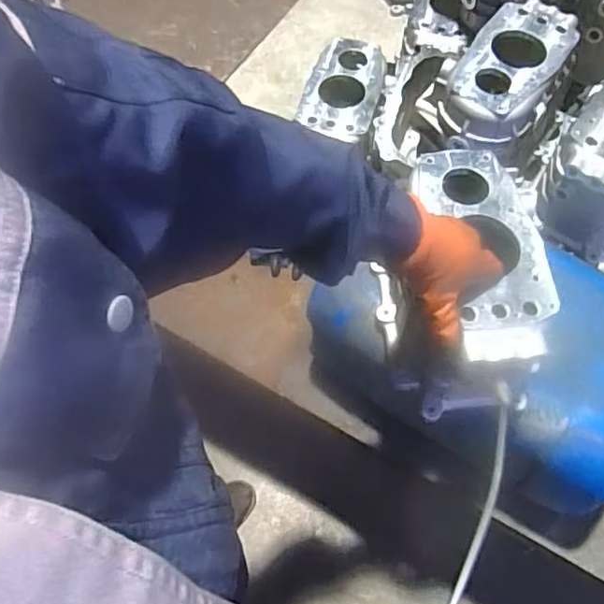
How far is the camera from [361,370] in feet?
2.72

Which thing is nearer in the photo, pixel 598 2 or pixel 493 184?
pixel 493 184

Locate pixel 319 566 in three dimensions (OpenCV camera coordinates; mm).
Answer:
(41, 538, 1224)

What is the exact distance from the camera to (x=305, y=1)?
4.501 feet

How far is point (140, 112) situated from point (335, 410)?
68.1 centimetres

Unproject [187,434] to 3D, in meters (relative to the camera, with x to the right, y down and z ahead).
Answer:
(-0.053, 0.063, 0.293)

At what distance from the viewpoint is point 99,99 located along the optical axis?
27.8 centimetres

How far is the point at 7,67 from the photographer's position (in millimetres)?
224

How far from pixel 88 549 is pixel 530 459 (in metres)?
0.65

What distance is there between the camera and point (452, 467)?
83.5cm

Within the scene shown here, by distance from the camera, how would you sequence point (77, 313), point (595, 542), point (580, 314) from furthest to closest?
point (595, 542) > point (580, 314) > point (77, 313)

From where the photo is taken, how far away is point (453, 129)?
32.93 inches

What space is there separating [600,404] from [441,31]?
30.13 inches

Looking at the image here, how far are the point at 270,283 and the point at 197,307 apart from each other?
5.15 inches

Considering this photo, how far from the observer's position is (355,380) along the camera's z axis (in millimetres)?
867

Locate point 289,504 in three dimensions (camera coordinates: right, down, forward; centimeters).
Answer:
(-2.0, 43.0, 128.2)

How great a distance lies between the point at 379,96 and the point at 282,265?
0.34 metres

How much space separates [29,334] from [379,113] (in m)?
0.91

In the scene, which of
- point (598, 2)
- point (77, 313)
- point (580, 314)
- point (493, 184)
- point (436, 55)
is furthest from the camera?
point (436, 55)

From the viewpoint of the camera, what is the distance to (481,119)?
80.0cm

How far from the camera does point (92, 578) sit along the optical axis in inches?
7.07

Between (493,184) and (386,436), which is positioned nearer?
(493,184)

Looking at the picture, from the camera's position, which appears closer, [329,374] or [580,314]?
[580,314]
